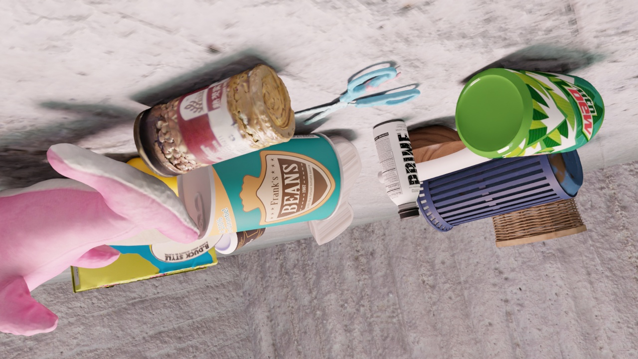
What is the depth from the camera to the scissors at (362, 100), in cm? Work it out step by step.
Opposite edges: (294, 114), (417, 84)
True size parallel to the image plane ≈ 12.0 cm
Size in pixels = √((417 - 294)² + (114 - 84)²) = 127 px
Focal length ≈ 460 px
Distance from the camera = focal length × true size / size in pixels = 460 × 12.0 / 127 = 43.5 cm
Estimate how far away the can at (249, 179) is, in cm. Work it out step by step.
Opposite edges: (180, 198), (342, 173)
True size parallel to the image plane ≈ 17.1 cm
Size in pixels = √((342 - 180)² + (198 - 173)²) = 164 px
Distance from the camera = focal length × true size / size in pixels = 460 × 17.1 / 164 = 48.0 cm
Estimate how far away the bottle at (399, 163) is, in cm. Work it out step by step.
Opposite edges: (387, 120), (408, 217)
True size parallel to the image plane ≈ 11.8 cm
Size in pixels = √((408 - 387)² + (217 - 120)²) = 99 px
Distance from the camera = focal length × true size / size in pixels = 460 × 11.8 / 99 = 54.8 cm
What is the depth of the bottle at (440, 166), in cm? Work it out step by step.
Opposite edges: (381, 182), (476, 155)
True size parallel to the image plane ≈ 15.7 cm
Size in pixels = √((476 - 381)² + (182 - 155)²) = 99 px
Distance from the camera = focal length × true size / size in pixels = 460 × 15.7 / 99 = 72.9 cm
